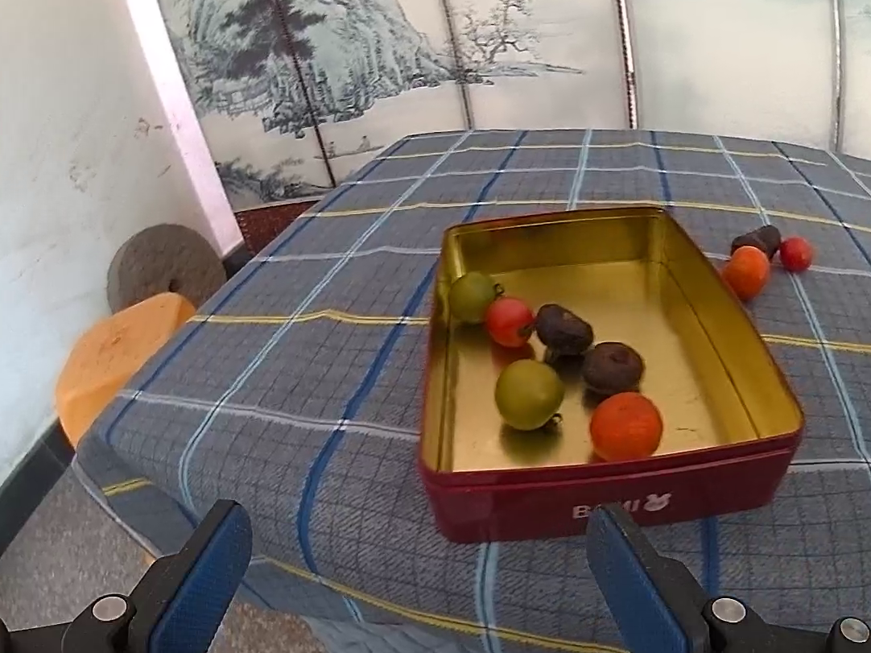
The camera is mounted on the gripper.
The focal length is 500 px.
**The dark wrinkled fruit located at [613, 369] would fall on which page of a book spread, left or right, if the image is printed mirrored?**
left

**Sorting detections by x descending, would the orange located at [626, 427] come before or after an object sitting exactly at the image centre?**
before

